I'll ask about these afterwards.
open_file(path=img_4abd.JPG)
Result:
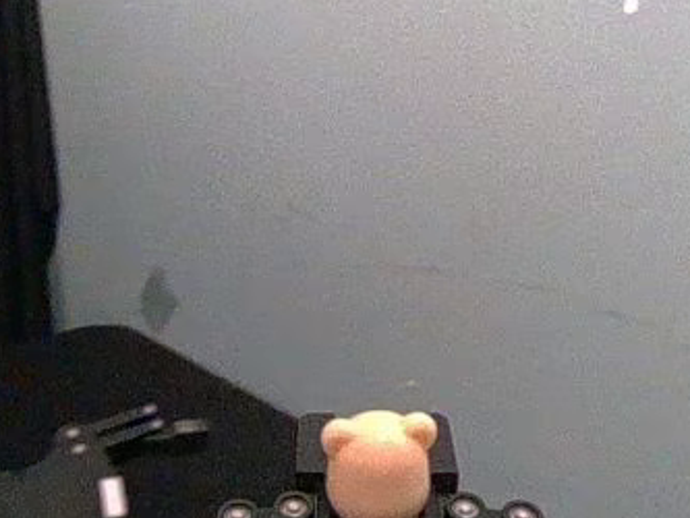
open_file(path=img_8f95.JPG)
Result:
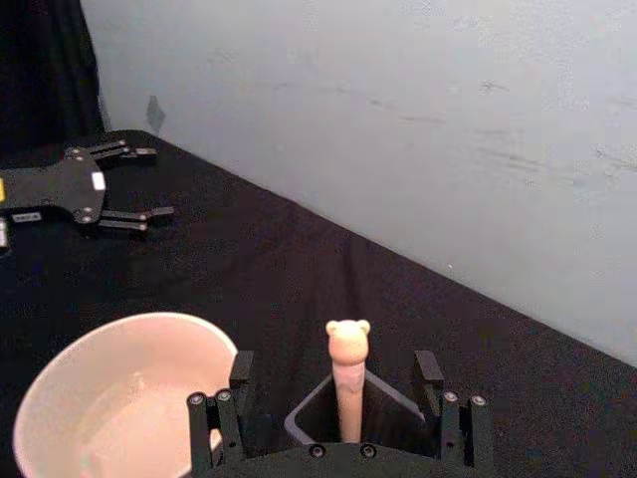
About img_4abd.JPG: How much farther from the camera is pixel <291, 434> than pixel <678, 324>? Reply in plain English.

0.227 m farther.

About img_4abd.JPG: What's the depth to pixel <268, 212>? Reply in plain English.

Approximately 0.709 m.

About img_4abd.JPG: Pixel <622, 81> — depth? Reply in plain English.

Roughly 0.461 m.

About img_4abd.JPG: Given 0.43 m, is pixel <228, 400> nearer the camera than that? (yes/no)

no

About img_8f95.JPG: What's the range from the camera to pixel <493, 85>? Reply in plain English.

That's 0.368 m.

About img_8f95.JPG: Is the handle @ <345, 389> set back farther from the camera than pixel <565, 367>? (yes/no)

no

